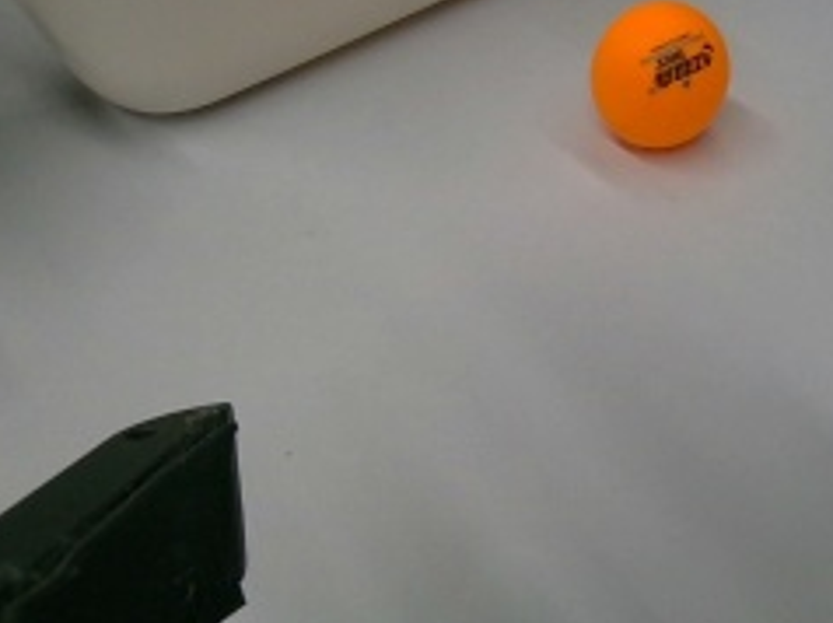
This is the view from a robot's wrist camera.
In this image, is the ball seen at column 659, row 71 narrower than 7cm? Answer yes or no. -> Yes.
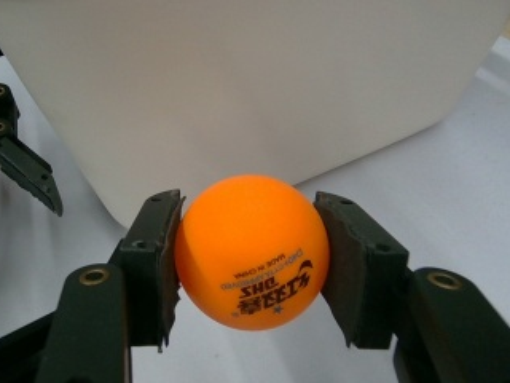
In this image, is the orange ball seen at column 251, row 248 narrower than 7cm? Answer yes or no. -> Yes.
